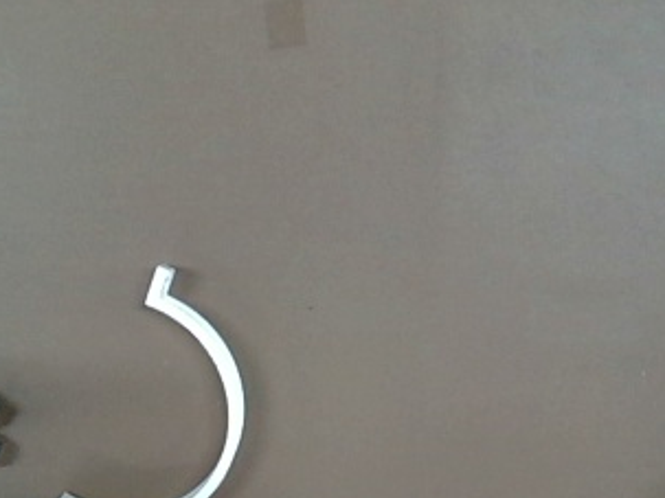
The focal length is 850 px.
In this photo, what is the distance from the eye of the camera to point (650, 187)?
54.0 cm

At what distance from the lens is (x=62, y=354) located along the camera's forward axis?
1.778ft

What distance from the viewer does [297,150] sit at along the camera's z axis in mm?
539

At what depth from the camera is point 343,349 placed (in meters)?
0.54

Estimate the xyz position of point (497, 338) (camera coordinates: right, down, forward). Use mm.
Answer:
(105, 58, 542)

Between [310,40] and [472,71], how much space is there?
101 millimetres

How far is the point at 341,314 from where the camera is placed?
54.2cm

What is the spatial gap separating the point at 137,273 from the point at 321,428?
0.508 feet

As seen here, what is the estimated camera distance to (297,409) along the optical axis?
54.3cm

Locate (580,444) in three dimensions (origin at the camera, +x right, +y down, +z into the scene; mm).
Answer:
(161, 127, 544)

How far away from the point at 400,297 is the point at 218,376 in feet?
0.42

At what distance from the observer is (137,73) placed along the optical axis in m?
0.54

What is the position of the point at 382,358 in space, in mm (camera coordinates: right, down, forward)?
(32, 71, 543)

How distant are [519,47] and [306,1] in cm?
13.2

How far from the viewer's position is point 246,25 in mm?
536

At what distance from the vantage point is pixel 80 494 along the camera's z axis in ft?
1.79

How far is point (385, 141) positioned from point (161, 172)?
140 millimetres

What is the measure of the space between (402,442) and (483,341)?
84 millimetres
